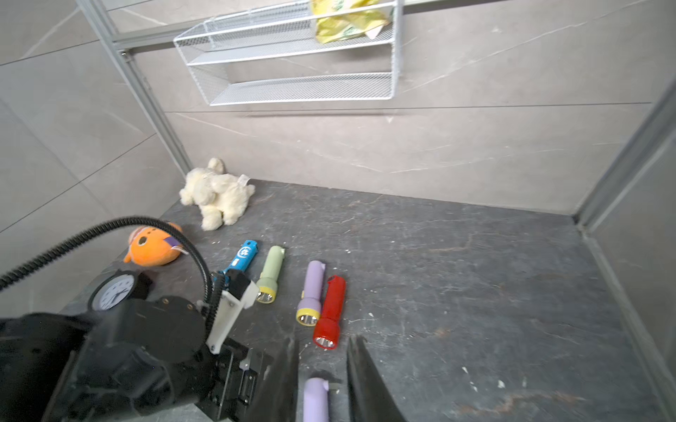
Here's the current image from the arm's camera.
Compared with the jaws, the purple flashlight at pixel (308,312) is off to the left.
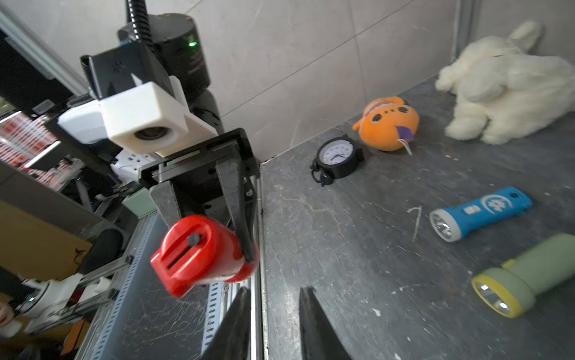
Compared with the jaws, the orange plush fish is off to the right.
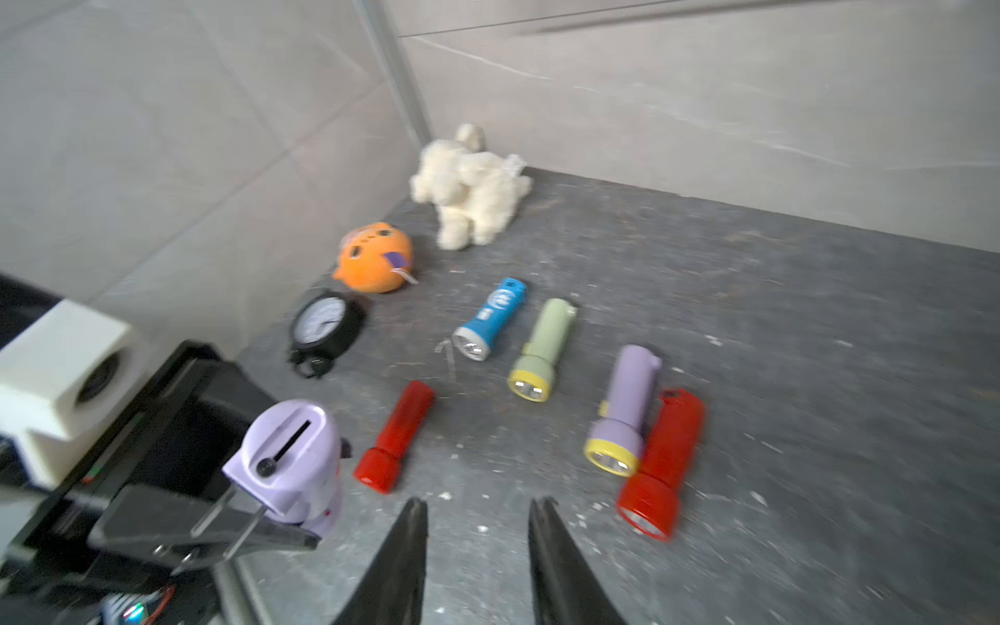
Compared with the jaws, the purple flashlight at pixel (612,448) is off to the right.
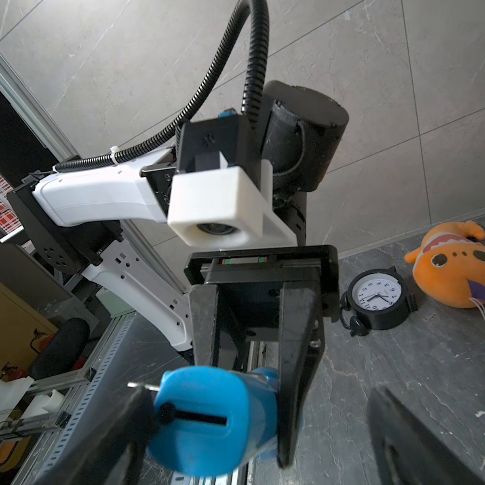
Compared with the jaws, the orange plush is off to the right.
